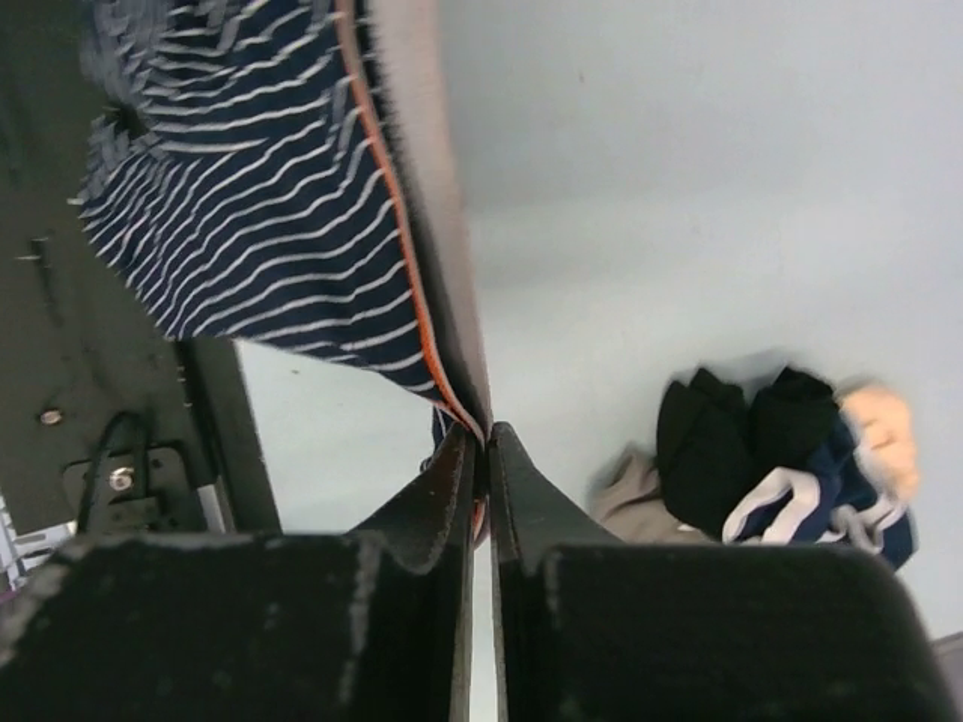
**how long the cloth at pixel (884, 420) in real life
(in cm) Leave out the unit.**
7.9

